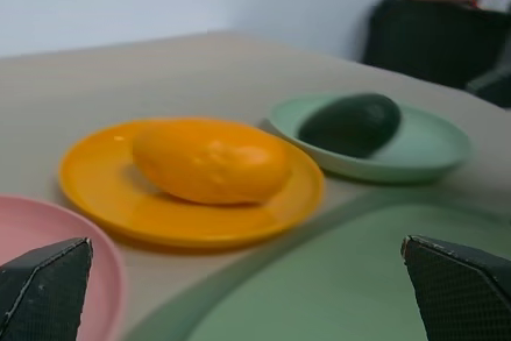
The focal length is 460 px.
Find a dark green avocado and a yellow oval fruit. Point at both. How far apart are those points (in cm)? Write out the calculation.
Dark green avocado: pixel (353, 126), depth ≈ 40.1 cm
Yellow oval fruit: pixel (208, 161), depth ≈ 30.1 cm
Gap across the image ≈ 13.3 cm
Depth gap = 40.1 − 30.1 = 10.0 cm
Distance = √(gap across the image² + depth gap²) = √(13.3² + 10.0²) = 16.6 cm
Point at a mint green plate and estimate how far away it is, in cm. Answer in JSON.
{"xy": [428, 147], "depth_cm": 44.2}
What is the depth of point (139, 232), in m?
0.273
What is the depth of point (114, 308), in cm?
21.1
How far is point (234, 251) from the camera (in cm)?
28.0
